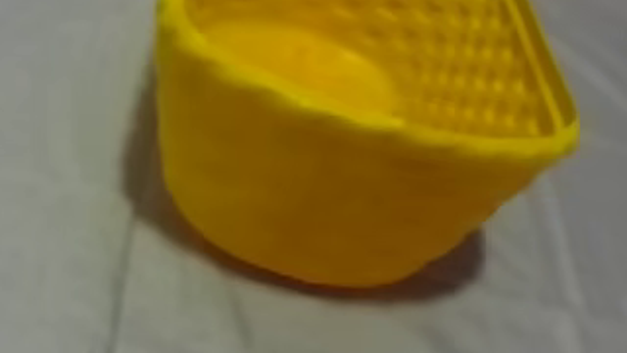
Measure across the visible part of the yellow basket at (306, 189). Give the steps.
True span ≈ 15.2 cm
Opposite edges: (157, 25), (558, 158)
Span in the image = √((558 - 157)² + (158 - 25)²) = 422 px
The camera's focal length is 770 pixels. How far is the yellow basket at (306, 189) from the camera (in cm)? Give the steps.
Distance = focal length × true span / span in the image = 770 × 15.2 / 422 = 27.7 cm
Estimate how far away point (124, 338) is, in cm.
27.9
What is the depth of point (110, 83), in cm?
36.9
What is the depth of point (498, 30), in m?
0.377
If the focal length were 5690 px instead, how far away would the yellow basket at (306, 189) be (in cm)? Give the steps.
Distance = focal length × true span / span in the image = 5690 × 15.2 / 422 = 204.9 cm
